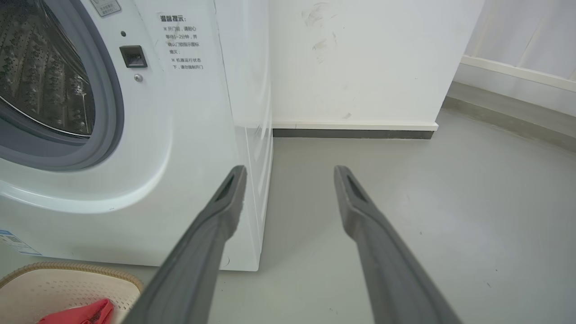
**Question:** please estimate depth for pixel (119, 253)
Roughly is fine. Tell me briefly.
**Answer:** Roughly 47 centimeters.

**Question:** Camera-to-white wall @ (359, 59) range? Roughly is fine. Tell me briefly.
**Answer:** Somewhere near 77 centimeters.

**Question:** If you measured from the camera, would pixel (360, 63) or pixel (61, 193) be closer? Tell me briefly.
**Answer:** Pixel (61, 193) sits closer.

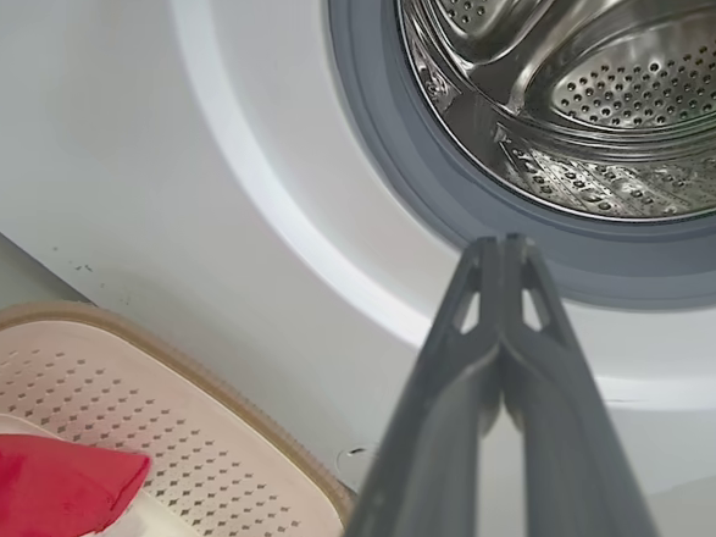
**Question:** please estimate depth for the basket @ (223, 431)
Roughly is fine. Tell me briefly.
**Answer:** Roughly 47 centimeters.

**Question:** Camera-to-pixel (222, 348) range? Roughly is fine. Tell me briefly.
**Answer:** Somewhere near 53 centimeters.

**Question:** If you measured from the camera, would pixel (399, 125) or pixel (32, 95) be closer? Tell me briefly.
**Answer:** Pixel (399, 125) sits closer.

